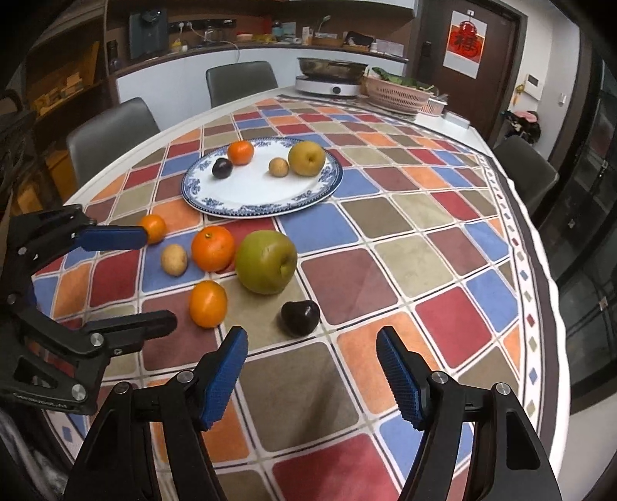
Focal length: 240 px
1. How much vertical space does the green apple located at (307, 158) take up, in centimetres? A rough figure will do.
Roughly 5 cm.
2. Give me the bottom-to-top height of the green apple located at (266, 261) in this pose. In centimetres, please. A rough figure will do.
Roughly 5 cm.
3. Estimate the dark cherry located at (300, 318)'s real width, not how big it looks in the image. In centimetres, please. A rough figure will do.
Roughly 3 cm.
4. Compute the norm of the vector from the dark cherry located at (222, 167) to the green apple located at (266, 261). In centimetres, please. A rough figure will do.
Roughly 19 cm.
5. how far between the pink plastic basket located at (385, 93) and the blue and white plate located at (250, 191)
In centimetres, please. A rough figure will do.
Roughly 62 cm.
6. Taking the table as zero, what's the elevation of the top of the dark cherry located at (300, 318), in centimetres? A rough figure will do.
Roughly 2 cm.
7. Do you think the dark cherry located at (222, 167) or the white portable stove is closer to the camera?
The dark cherry.
